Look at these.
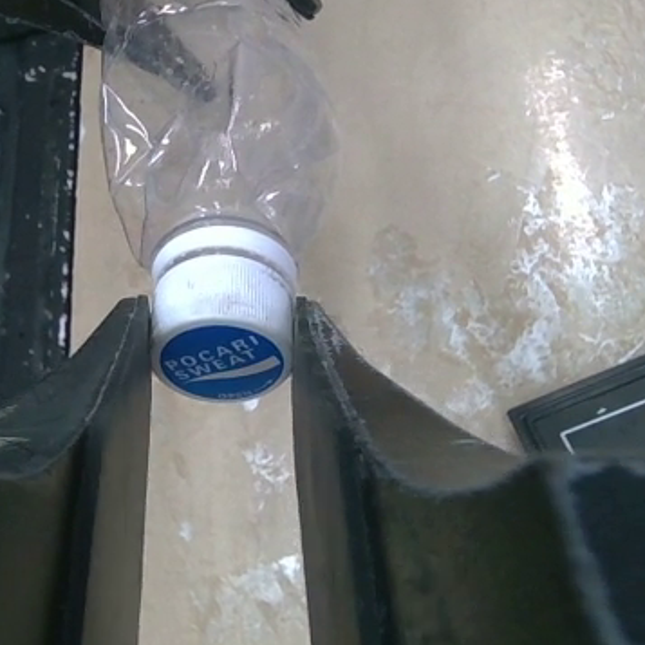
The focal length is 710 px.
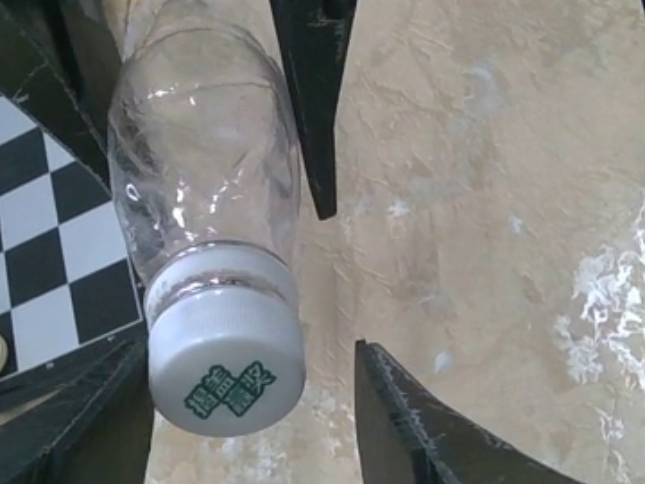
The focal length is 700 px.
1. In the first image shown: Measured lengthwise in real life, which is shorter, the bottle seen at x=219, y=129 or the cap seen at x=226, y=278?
the cap
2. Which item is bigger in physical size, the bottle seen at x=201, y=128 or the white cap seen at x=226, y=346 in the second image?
the bottle
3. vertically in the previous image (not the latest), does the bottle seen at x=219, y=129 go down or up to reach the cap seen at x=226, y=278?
down
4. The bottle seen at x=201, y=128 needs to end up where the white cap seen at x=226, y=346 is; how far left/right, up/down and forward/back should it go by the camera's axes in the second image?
right: 9mm, down: 44mm, back: 33mm
